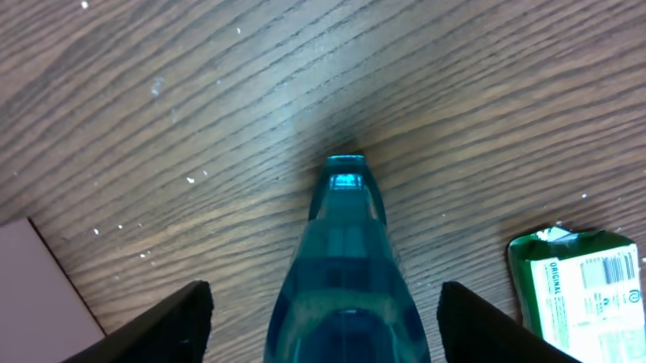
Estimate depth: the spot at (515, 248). 19 cm
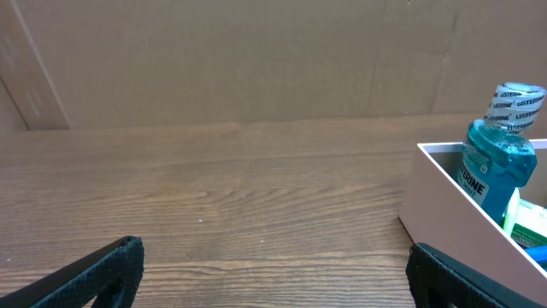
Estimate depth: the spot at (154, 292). 27 cm
